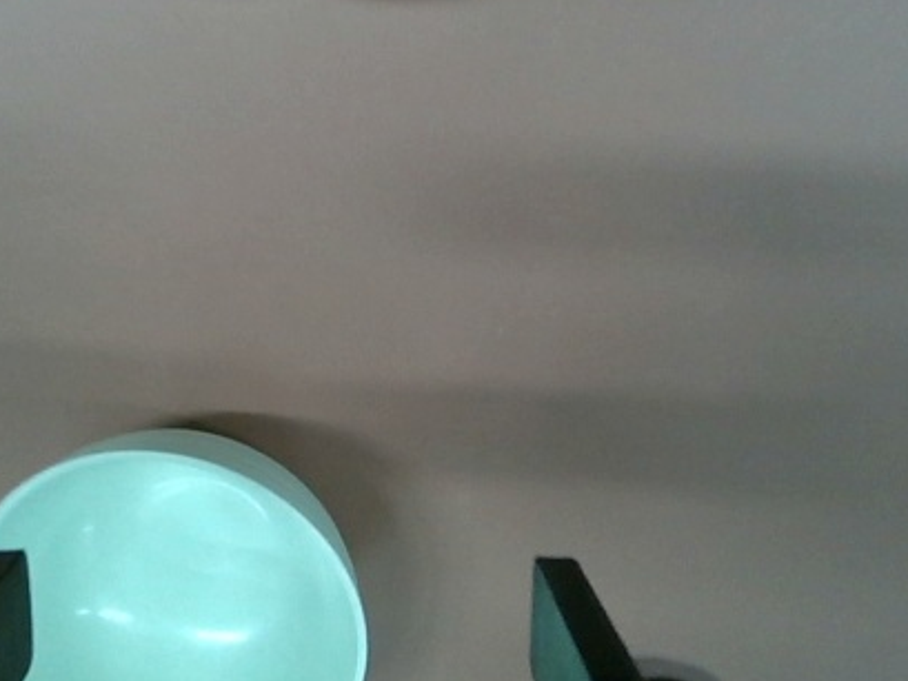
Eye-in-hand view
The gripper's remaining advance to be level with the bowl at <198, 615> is 162 mm.
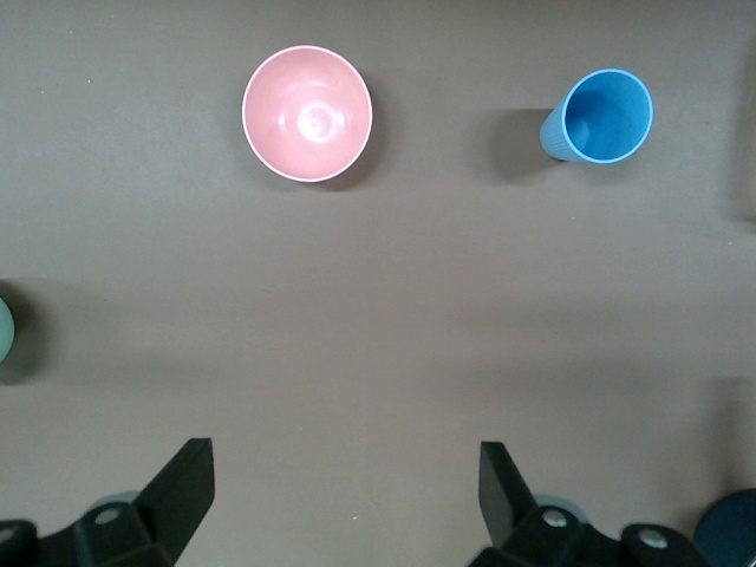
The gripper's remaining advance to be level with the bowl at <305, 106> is 375 mm.
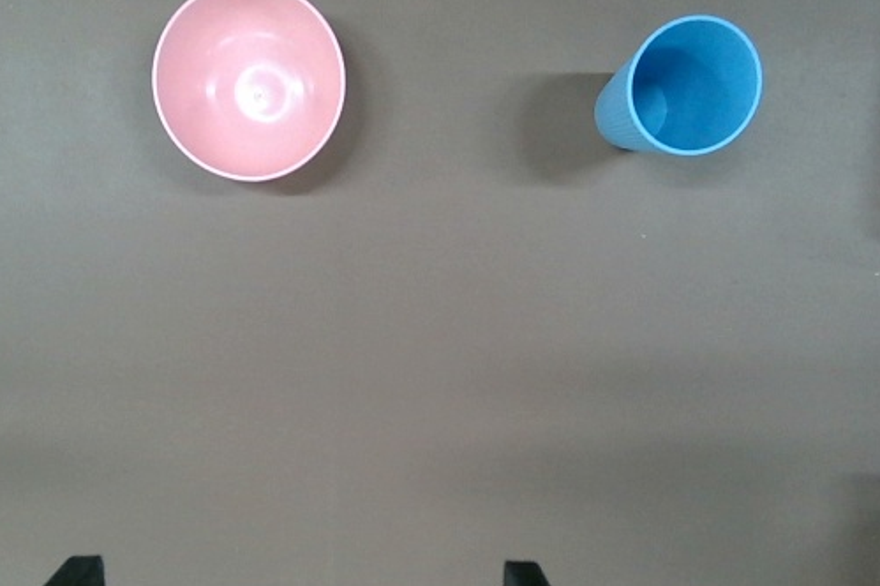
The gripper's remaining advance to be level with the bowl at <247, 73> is 378 mm.
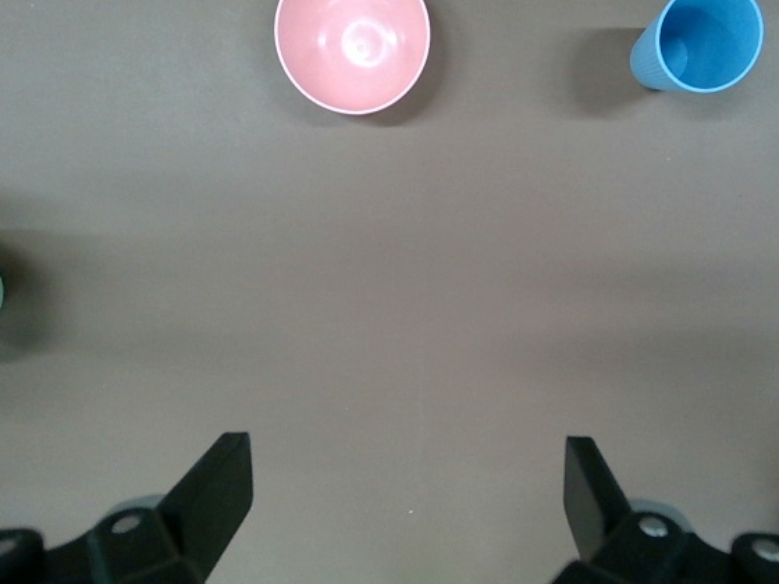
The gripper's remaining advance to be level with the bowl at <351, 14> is 365 mm.
